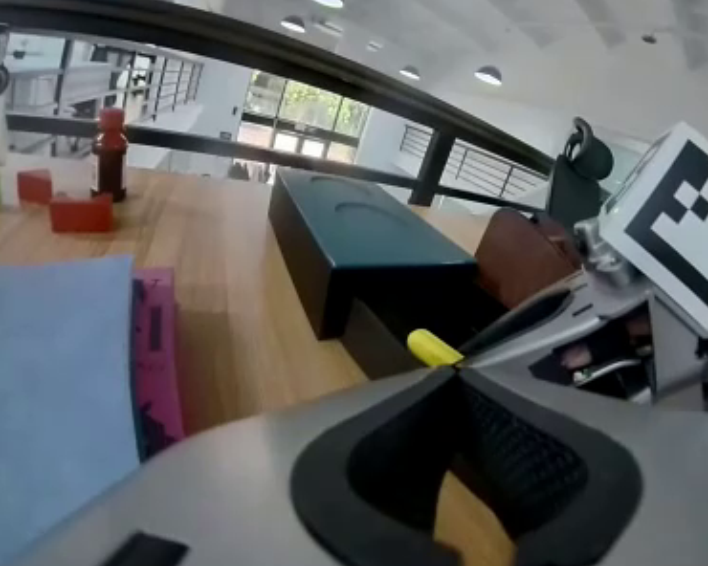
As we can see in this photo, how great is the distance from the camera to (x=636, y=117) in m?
2.479

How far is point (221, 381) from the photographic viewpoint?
7.29 inches

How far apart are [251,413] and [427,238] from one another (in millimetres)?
216

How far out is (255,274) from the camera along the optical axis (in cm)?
28.7

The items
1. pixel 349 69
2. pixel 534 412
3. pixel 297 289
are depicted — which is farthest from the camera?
pixel 349 69

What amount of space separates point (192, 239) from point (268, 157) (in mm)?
370

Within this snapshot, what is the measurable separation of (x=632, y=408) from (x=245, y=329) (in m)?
0.230

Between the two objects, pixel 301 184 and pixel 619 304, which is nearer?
pixel 619 304

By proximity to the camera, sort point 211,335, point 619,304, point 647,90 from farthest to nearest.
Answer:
1. point 647,90
2. point 211,335
3. point 619,304

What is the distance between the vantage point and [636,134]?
8.391ft

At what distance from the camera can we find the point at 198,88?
17.214 ft

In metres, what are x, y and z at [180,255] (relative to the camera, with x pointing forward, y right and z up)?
(0.279, -0.169, 0.021)

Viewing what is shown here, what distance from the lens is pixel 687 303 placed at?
6.6 cm

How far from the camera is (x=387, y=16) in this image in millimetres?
4168

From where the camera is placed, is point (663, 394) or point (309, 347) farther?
point (309, 347)

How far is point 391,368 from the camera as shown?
186 mm

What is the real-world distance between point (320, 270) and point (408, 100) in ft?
1.907

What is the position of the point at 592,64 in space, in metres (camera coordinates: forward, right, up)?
(2.777, 3.766, 3.595)

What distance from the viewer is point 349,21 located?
15.037 ft

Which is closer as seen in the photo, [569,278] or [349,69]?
[569,278]

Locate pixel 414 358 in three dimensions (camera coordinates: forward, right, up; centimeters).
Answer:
(16.8, 3.3, -4.5)

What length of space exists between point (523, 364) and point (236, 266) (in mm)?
261

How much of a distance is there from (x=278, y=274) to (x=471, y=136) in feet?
2.349
